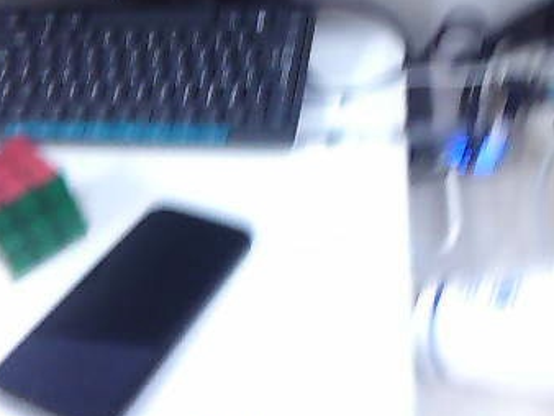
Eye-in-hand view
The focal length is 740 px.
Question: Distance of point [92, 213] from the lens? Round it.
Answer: approx. 52 centimeters

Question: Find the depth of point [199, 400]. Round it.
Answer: approx. 40 centimeters

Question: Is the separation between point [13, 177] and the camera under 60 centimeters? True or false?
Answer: true

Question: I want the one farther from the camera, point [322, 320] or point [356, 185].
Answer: point [356, 185]

